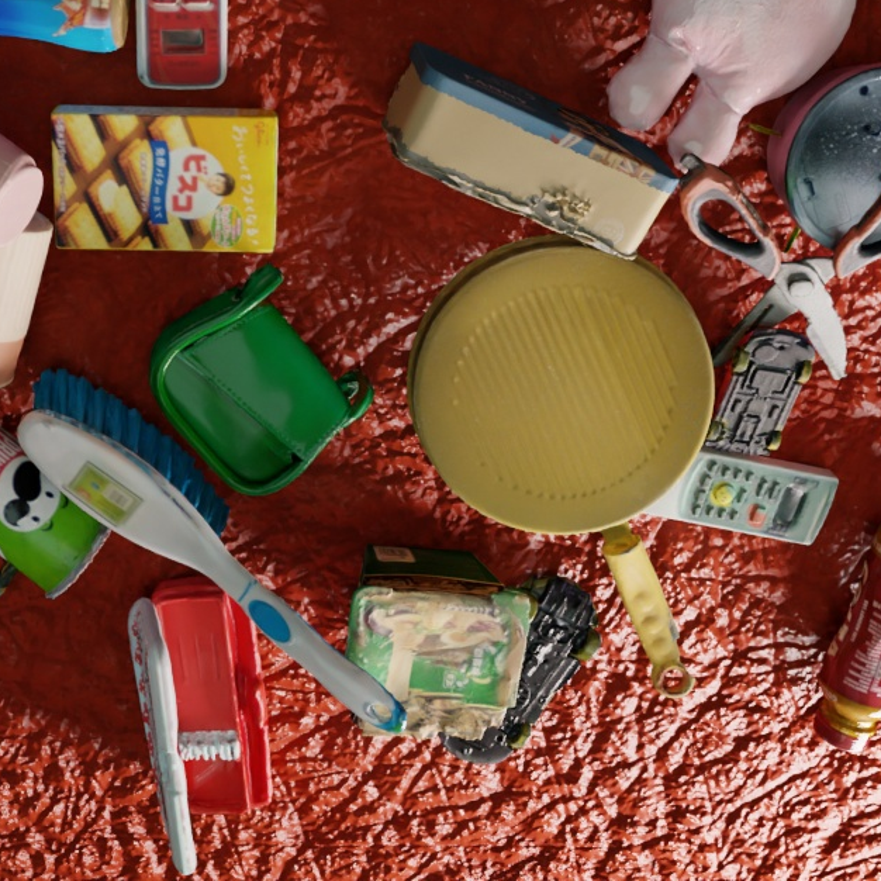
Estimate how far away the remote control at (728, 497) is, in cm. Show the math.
Edge pixels: (644, 510), (837, 479)
Actual size parallel to the image plane ≈ 13.7 cm
Size in pixels = √((837 - 644)² + (510 - 479)²) = 195 px
Focal length ≈ 1290 px
Depth = focal length × actual size / size in pixels = 1290 × 13.7 / 195 = 90.6 cm
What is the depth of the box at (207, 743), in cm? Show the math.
Edge pixels: (142, 597), (192, 873)
Actual size parallel to the image plane ≈ 20.1 cm
Size in pixels = √((192 - 142)² + (873 - 597)²) = 280 px
Depth = focal length × actual size / size in pixels = 1290 × 20.1 / 280 = 92.6 cm
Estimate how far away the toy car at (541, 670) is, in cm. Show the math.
Edge pixels: (576, 584), (483, 763)
Actual size parallel to the image plane ≈ 14.8 cm
Size in pixels = √((576 - 483)² + (763 - 584)²) = 202 px
Depth = focal length × actual size / size in pixels = 1290 × 14.8 / 202 = 94.5 cm
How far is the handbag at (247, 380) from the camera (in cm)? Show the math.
Edge pixels: (179, 317), (306, 470)
Actual size parallel to the image plane ≈ 13.1 cm
Size in pixels = √((306 - 179)² + (470 - 317)²) = 199 px
Depth = focal length × actual size / size in pixels = 1290 × 13.1 / 199 = 84.9 cm
